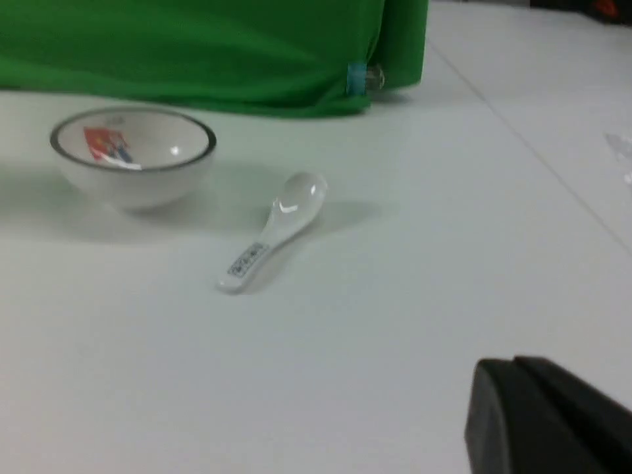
Suppose a half-photo thumbnail must exclude the bowl at (135, 150). Which half, right or left, should it show?
Right.
Left or right: which direction should I push the bowl at (135, 150) to close its gap with the photo's centre line?
Right.
